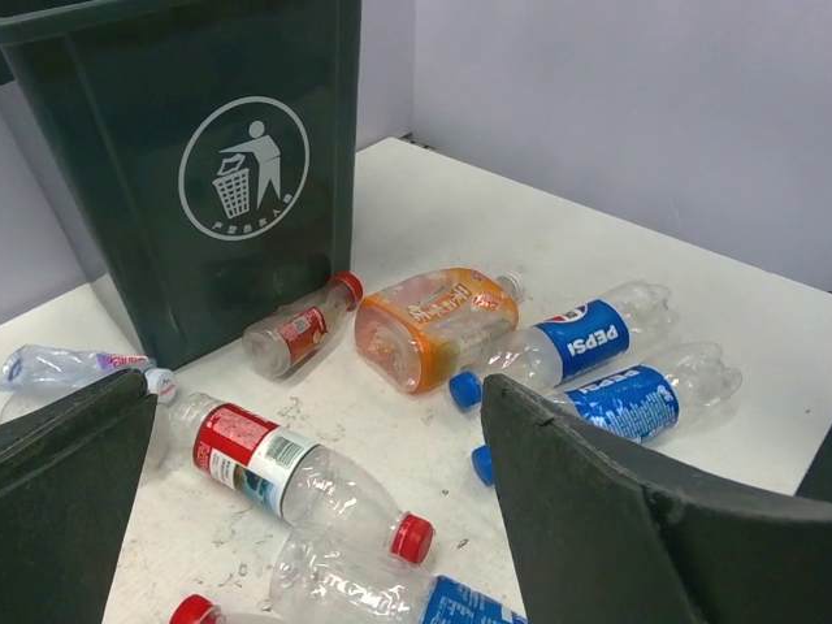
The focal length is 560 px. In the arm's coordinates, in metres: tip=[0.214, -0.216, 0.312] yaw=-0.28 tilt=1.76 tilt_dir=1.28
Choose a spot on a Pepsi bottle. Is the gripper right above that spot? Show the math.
Pepsi bottle: pixel (579, 336)
Going straight down, the gripper lands: below the image
Gap right in the image ~ 0.214 m
Gap up in the image ~ 0.277 m
Image right, in the arm's axes = (cos(yaw), sin(yaw)) = (cos(-0.28), sin(-0.28)) = (0.961, -0.276)
Image up, in the arm's axes = (-sin(yaw), cos(yaw)) = (0.276, 0.961)
Move = gap right * image right + gap up * image up = 0.214 * (0.961, -0.276) + 0.277 * (0.276, 0.961) = (0.282, 0.207) m
Target = tip + move = (0.214, -0.216) + (0.282, 0.207) = (0.496, -0.009) m
Distance to move = sqrt(0.282**2 + 0.207**2) = 0.350 m
Lined up (within 0.02 m)? 0.350 >= 0.02, so no
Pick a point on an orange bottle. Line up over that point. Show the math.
Orange bottle: pixel (436, 324)
Going straight down, the gripper lands: below the image
Gap right in the image ~ 0.089 m
Gap up in the image ~ 0.306 m
Image right, in the arm's axes = (cos(yaw), sin(yaw)) = (cos(-0.28), sin(-0.28)) = (0.961, -0.276)
Image up, in the arm's axes = (-sin(yaw), cos(yaw)) = (0.276, 0.961)
Move = gap right * image right + gap up * image up = 0.089 * (0.961, -0.276) + 0.306 * (0.276, 0.961) = (0.170, 0.270) m
Target = tip + move = (0.214, -0.216) + (0.170, 0.270) = (0.384, 0.054) m
Distance to move = sqrt(0.170**2 + 0.270**2) = 0.319 m
Lined up before moving (within 0.02 m)? 0.319 >= 0.02, so no
